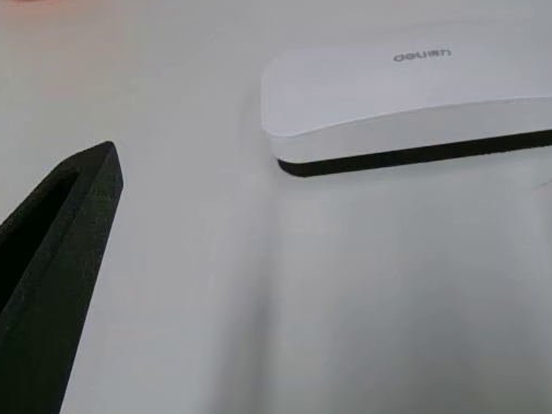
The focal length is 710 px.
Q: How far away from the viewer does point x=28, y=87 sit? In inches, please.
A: roughly 13.6 inches
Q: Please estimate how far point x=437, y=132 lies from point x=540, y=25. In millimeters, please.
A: roughly 109 millimeters
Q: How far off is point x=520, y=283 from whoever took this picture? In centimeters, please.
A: roughly 22.1 centimeters
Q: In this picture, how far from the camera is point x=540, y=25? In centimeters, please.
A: roughly 32.3 centimeters
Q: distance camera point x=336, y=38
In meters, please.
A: roughly 0.338 meters
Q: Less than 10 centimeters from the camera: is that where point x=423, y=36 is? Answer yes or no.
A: no
